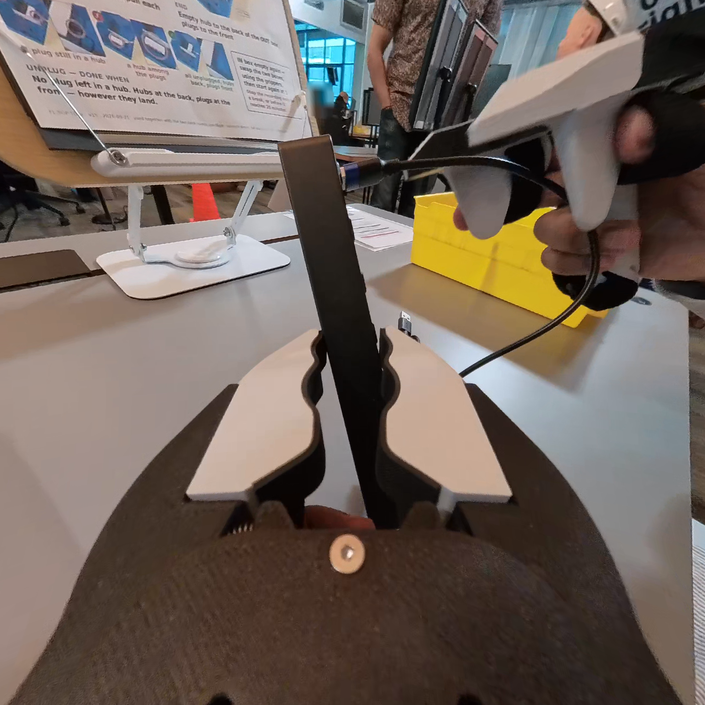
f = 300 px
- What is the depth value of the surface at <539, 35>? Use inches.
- Somewhere near 192.6 inches.
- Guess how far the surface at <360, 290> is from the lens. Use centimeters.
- I'd say 12.1 centimeters.
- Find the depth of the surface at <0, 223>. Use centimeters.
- Around 228.2 centimeters.
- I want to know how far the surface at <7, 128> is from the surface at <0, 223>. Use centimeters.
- Straight line: 332.5 centimeters.
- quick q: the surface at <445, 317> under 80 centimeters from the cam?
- Yes
